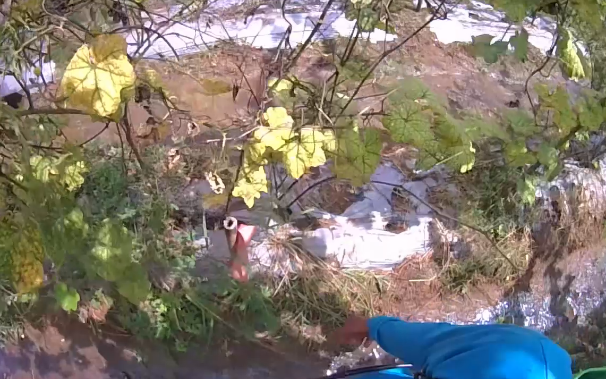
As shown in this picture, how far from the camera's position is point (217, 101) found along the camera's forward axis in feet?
6.217

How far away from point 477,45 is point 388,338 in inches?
20.49

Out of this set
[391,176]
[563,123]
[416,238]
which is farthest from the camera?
[391,176]

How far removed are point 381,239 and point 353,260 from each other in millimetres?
145

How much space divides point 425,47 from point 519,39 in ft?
3.175

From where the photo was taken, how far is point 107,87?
0.957 feet

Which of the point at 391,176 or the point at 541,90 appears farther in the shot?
the point at 391,176

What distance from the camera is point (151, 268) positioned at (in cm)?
107.7

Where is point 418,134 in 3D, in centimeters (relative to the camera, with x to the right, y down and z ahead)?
(20.9, -9.7, 55.6)

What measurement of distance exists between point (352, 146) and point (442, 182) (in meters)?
0.965

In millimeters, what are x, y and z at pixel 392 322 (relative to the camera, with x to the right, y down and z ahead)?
(162, 242, 539)

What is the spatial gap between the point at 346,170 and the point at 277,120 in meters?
0.163

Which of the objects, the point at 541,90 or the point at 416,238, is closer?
the point at 541,90

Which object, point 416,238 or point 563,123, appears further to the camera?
point 416,238

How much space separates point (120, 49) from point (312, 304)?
1102mm

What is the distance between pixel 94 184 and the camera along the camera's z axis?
1.222 m

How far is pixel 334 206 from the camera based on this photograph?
4.403 ft

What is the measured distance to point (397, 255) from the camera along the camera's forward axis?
1279 mm

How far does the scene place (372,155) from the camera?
62.0 cm

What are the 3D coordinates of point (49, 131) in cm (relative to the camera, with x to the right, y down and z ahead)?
(-57.0, -12.0, 56.1)

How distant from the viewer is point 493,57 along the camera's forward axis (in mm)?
384

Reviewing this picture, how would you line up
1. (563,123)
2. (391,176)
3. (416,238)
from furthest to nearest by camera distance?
(391,176), (416,238), (563,123)

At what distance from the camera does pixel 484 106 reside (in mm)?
1854
